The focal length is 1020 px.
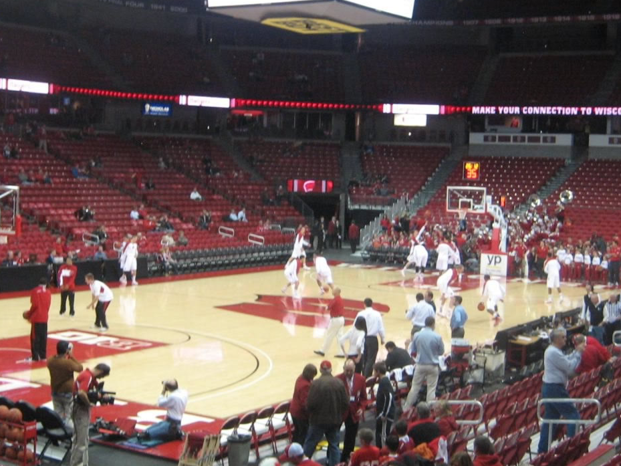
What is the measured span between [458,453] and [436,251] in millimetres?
27532

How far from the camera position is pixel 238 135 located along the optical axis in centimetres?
4769

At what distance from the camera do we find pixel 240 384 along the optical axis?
55.5 ft

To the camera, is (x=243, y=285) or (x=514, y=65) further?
(x=514, y=65)

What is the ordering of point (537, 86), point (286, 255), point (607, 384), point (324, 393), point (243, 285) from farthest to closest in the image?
1. point (537, 86)
2. point (286, 255)
3. point (243, 285)
4. point (607, 384)
5. point (324, 393)

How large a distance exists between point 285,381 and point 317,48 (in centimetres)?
3402

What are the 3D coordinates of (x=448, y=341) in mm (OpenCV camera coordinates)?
(2851, 2264, 21370)

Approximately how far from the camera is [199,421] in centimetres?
1448

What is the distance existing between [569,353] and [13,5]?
32.3 metres

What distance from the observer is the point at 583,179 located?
4250 cm

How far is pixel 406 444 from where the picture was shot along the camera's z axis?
1048cm

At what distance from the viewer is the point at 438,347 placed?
14.2 meters

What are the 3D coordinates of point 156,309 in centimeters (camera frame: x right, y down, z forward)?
(-379, 187, 2477)

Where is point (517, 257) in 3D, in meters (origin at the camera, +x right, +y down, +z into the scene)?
(7.17, 0.84, 35.95)

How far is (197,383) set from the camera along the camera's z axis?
664 inches

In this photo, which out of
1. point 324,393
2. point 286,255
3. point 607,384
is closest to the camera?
point 324,393

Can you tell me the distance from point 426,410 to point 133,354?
830 cm

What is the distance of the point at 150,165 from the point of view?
4110cm

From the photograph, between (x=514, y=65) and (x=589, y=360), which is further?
(x=514, y=65)

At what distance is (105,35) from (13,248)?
1760 cm

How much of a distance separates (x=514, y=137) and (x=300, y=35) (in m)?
11.7

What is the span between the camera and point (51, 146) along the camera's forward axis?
38413mm

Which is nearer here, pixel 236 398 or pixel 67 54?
pixel 236 398
